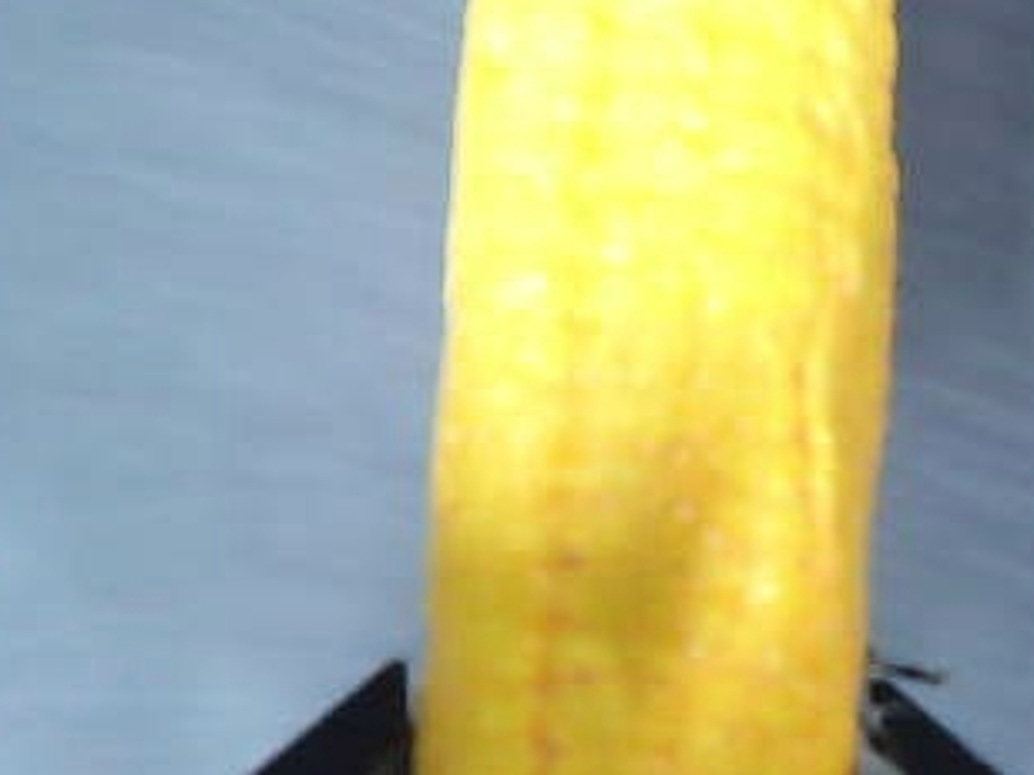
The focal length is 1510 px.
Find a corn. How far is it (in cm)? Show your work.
Location: (669, 216)
Opposite edges: (439, 431), (877, 474)
Apparent span = sqrt((877 - 439)**2 + (474 - 431)**2) = 440 px
Real span ~ 3.1 cm
Depth = focal length * real span / apparent span = 1510 * 3.1 / 440 = 10.6 cm
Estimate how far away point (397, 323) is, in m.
0.17
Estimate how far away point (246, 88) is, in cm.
16.7
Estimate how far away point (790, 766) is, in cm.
10.0
